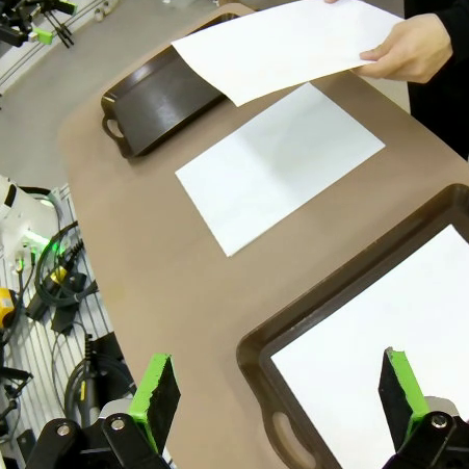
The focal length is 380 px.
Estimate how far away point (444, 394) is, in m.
0.394
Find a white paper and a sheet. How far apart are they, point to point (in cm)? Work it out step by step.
White paper: at (442, 308), depth ≈ 43.6 cm
Sheet: at (264, 171), depth ≈ 60.0 cm
Gap in the image plane ≈ 30.1 cm
Depth gap = 60.0 - 43.6 = 16.4 cm
Straight-line distance = √(gap in the image plane² + depth gap²) = √(30.1² + 16.4²) = 34.3 cm
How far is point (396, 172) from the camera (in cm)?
53.6
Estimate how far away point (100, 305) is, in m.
0.755
